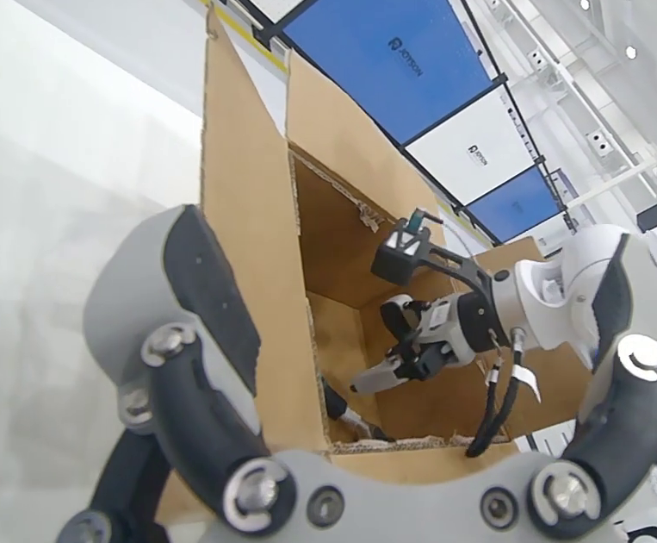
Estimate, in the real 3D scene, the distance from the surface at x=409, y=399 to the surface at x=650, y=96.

roughly 752.7 cm

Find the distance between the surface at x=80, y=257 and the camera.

roughly 35.1 cm

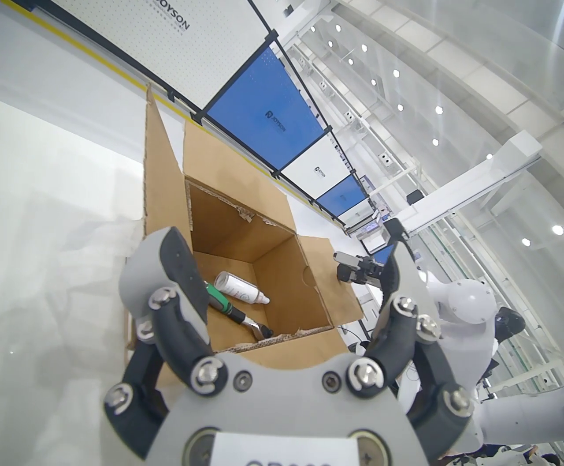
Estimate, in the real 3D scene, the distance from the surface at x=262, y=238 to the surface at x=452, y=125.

roughly 712.6 cm

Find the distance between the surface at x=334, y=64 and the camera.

roughly 670.2 cm

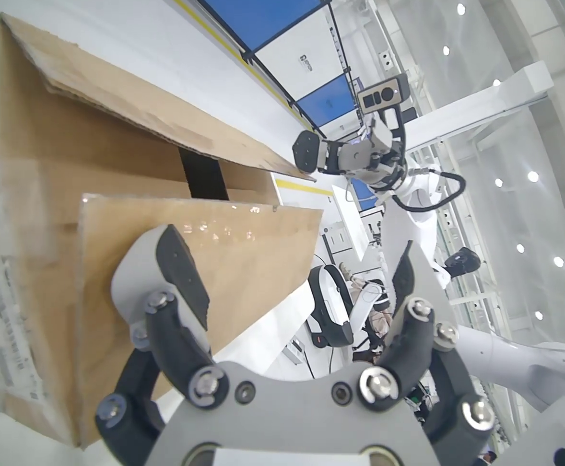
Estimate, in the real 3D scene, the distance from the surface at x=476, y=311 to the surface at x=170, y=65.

roughly 792.2 cm

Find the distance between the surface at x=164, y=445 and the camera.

roughly 5.2 cm

